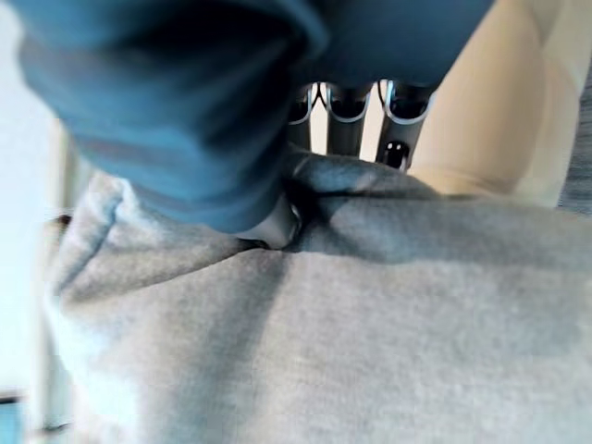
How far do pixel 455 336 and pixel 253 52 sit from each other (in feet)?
0.28

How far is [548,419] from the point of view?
0.07 meters

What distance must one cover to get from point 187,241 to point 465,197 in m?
0.09

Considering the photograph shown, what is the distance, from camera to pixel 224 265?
0.09 m

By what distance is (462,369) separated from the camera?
81 mm

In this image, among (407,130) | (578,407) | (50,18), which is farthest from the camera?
(407,130)

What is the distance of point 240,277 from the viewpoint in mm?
92

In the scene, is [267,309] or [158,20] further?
[267,309]

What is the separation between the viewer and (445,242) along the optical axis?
8.3 centimetres

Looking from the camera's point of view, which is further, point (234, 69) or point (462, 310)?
point (462, 310)

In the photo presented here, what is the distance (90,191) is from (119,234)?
17mm

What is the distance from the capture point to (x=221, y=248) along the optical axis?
3.73 inches

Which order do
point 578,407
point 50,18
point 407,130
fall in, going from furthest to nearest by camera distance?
1. point 407,130
2. point 578,407
3. point 50,18

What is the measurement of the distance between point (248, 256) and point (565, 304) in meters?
0.09

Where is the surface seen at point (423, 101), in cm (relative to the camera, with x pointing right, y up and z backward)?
(5.0, 4.8, -10.5)

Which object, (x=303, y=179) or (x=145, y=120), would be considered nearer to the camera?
(x=145, y=120)

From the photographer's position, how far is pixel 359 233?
90mm

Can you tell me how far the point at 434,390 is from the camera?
8.0cm

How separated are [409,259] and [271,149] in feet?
0.17

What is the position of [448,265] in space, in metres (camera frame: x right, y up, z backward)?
(0.047, -0.008, -0.083)

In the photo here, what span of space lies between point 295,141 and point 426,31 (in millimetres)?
59

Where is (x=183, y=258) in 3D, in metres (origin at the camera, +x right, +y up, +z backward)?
(-0.032, -0.008, -0.095)

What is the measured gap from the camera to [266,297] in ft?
0.30
